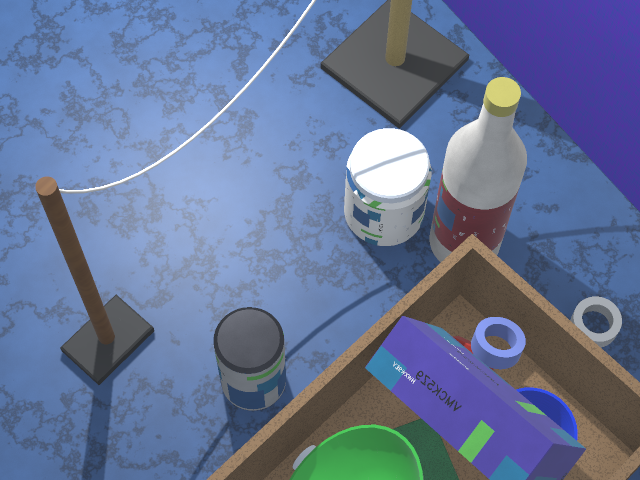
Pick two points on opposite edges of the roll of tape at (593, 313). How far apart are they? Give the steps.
Real size: about 4.7 cm
Opposite edges: (581, 302), (616, 333)
Size in pixels = sqrt((616 - 581)^2 + (333 - 302)^2) = 47 px
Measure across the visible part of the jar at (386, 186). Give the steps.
Real size: about 8.2 cm
Opposite edges: (346, 180), (427, 193)
Size in pixels = sqrt((427 - 346)^2 + (193 - 180)^2) = 82 px
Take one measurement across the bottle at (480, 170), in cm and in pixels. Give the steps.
Real size: about 7.2 cm
Opposite edges: (444, 163), (521, 179)
Size in pixels = sqrt((521 - 444)^2 + (179 - 163)^2) = 79 px
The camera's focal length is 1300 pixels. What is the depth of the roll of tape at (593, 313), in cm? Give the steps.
Depth = focal length * real size / size in pixels = 1300 * 4.7 / 47 = 130.0 cm
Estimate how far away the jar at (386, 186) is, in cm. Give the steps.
Depth = focal length * real size / size in pixels = 1300 * 8.2 / 82 = 130.0 cm
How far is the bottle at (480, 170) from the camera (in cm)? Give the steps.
Depth = focal length * real size / size in pixels = 1300 * 7.2 / 79 = 118.5 cm
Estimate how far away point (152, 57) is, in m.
1.478
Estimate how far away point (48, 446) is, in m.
1.286
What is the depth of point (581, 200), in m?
1.405
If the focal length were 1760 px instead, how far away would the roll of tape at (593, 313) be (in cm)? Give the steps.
Depth = focal length * real size / size in pixels = 1760 * 4.7 / 47 = 176.0 cm
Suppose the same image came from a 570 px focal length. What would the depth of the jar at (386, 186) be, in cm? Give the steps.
Depth = focal length * real size / size in pixels = 570 * 8.2 / 82 = 57.0 cm
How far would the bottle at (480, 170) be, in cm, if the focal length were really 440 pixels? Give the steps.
Depth = focal length * real size / size in pixels = 440 * 7.2 / 79 = 40.1 cm
